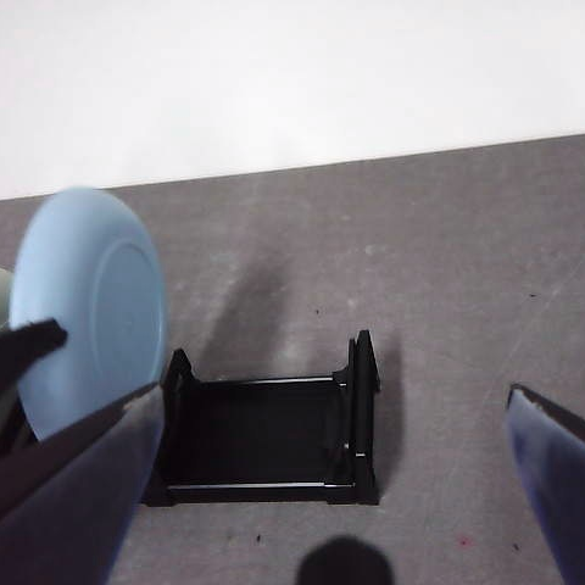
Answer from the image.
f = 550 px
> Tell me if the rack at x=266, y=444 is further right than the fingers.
no
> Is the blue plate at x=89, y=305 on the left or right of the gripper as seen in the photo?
left
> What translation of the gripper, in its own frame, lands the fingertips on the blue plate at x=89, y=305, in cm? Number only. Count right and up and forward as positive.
[-15.2, -5.9, 19.9]
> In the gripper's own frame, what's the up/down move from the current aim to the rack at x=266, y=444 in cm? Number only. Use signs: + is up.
-23.2
